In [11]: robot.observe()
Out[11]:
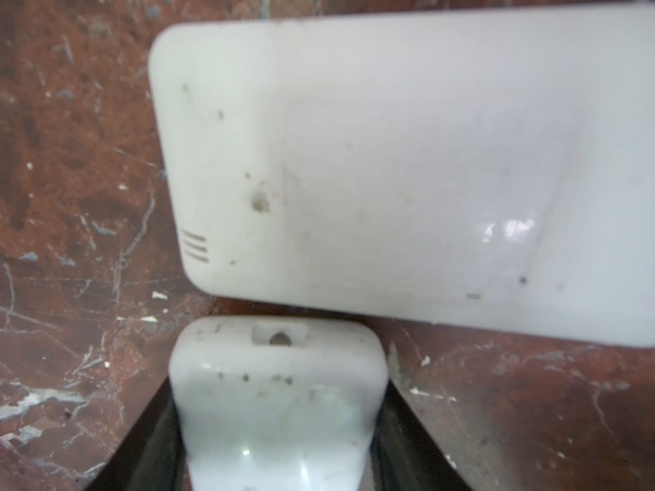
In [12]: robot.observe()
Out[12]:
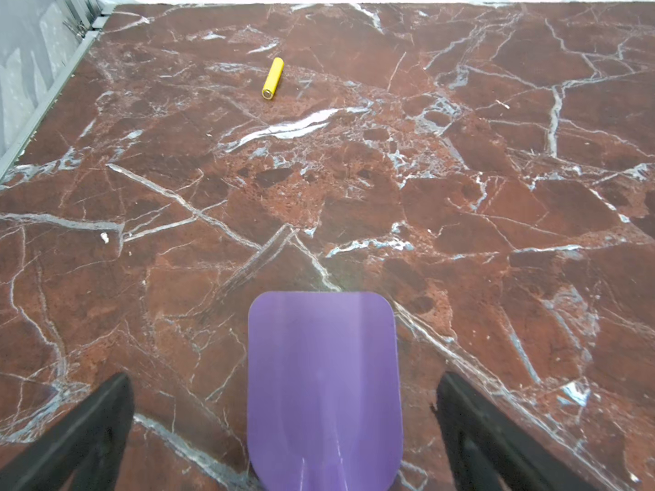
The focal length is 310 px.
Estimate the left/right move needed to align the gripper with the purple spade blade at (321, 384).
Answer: right 0.7 inches
